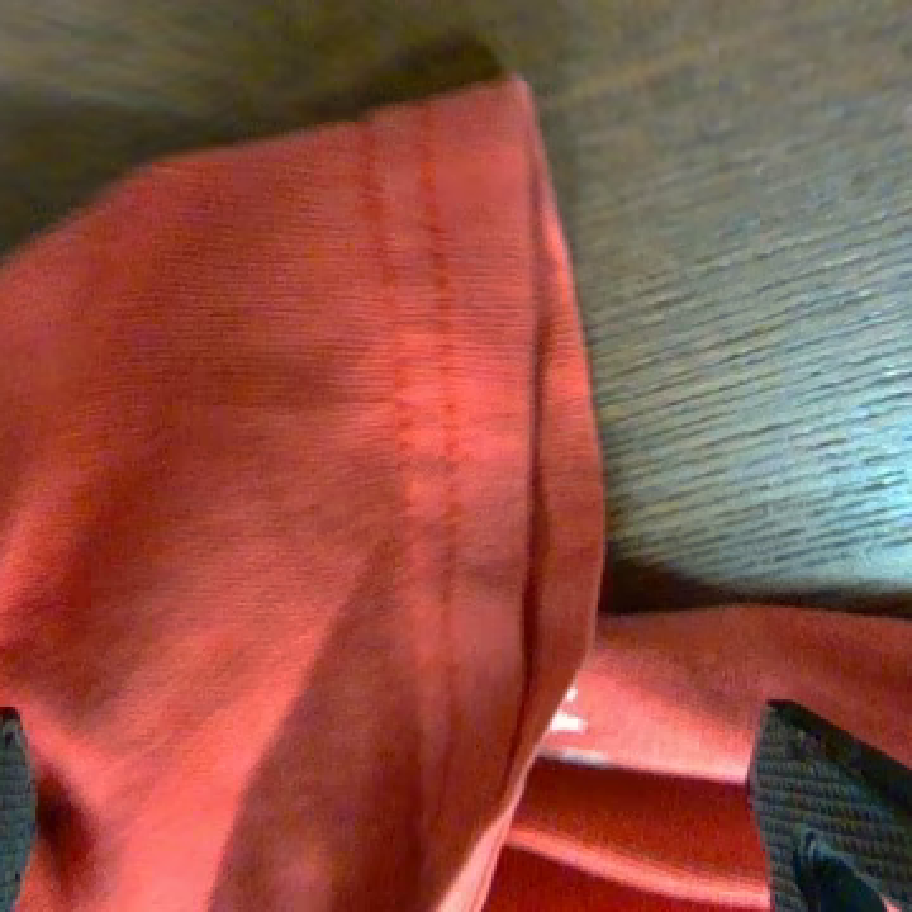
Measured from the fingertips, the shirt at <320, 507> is 1.2 in away.
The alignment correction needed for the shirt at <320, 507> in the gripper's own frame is 0.3 in to the left and 0.9 in up.
